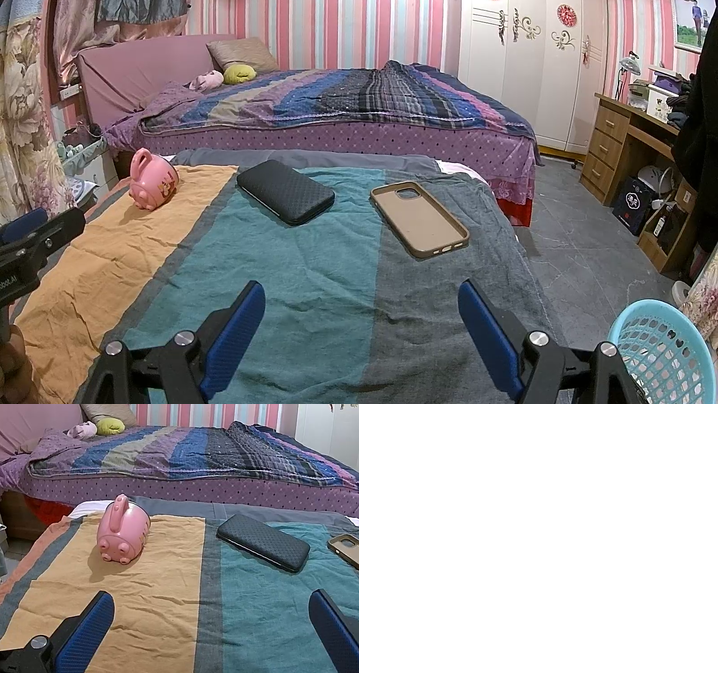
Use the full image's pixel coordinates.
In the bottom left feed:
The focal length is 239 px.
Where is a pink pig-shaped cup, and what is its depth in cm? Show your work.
Location: (123, 532)
Opposite edges: (113, 561), (131, 502)
Apparent size = √((131 − 113)² + (561 − 502)²) = 62 px
True size ≈ 8.8 cm
Distance from the camera = focal length × true size / apparent size = 239 × 8.8 / 62 = 33.9 cm
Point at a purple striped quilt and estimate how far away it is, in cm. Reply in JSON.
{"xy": [202, 459], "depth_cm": 96.0}
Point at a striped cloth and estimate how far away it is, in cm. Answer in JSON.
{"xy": [140, 628], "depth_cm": 23.1}
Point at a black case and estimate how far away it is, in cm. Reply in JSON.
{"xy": [263, 542], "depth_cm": 37.9}
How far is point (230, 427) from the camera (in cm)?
254.7
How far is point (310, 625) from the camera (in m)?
0.25
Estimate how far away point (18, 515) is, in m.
1.01
